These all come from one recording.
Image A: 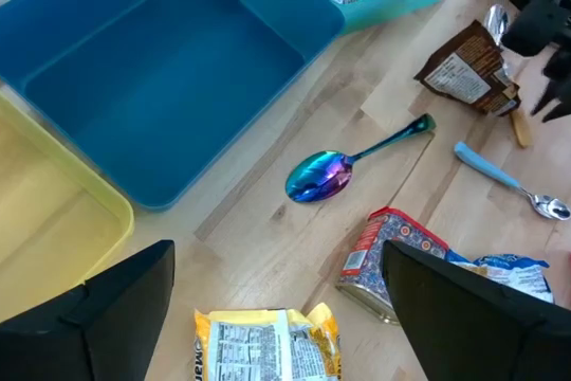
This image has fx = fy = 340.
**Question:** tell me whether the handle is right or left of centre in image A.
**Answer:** right

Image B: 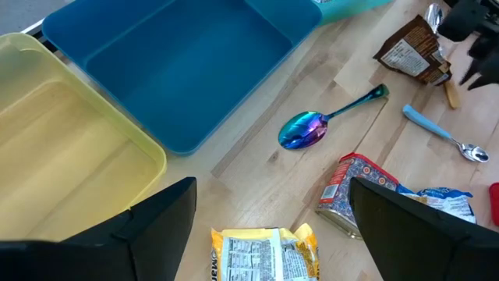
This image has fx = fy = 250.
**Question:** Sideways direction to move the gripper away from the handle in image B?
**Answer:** left

